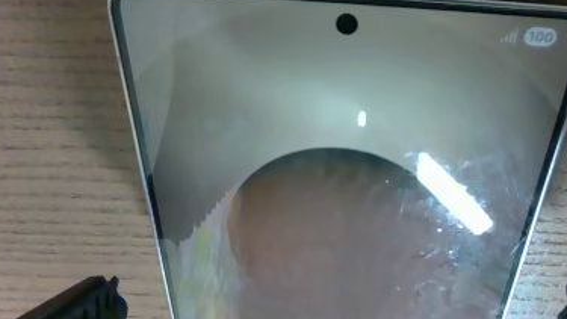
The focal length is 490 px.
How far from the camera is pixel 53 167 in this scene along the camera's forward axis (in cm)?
11.3

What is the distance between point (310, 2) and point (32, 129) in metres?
0.066

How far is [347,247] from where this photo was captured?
111mm

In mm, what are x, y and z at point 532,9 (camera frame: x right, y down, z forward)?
(41, -24, 74)

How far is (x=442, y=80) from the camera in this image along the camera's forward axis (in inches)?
3.30

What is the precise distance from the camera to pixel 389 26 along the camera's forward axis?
3.10 inches

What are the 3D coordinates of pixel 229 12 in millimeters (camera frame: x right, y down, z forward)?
(-9, -24, 81)

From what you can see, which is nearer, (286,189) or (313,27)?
(313,27)

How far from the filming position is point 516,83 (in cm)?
8.2

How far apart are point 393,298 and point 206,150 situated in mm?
58

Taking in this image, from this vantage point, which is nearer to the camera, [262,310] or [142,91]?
[142,91]

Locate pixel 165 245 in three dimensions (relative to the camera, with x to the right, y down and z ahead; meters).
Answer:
(-0.026, 0.019, 0.118)

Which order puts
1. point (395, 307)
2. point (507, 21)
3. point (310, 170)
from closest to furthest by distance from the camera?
1. point (507, 21)
2. point (310, 170)
3. point (395, 307)

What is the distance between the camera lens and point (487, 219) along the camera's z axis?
0.101m

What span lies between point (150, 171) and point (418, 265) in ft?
0.203

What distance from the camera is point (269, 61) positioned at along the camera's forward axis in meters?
0.084

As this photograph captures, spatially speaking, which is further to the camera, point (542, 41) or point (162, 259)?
point (162, 259)

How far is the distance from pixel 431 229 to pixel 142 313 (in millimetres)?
79

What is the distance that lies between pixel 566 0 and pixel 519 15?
0.40 inches

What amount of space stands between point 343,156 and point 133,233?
55 mm

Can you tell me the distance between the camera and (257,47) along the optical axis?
8.3 cm

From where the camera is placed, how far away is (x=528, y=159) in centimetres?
9.1

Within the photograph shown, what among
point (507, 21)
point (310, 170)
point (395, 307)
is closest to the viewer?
point (507, 21)
